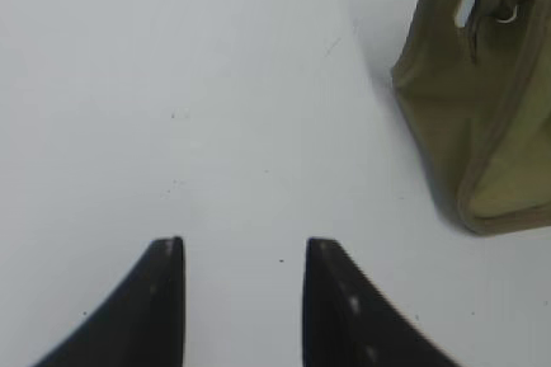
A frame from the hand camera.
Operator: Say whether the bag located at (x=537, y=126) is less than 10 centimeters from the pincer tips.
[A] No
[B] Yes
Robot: [A]
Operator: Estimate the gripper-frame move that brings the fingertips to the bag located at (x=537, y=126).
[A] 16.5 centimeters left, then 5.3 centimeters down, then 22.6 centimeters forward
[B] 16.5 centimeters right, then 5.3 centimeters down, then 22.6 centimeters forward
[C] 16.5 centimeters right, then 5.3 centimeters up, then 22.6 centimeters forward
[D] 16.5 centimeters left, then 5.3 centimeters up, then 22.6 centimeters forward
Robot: [B]
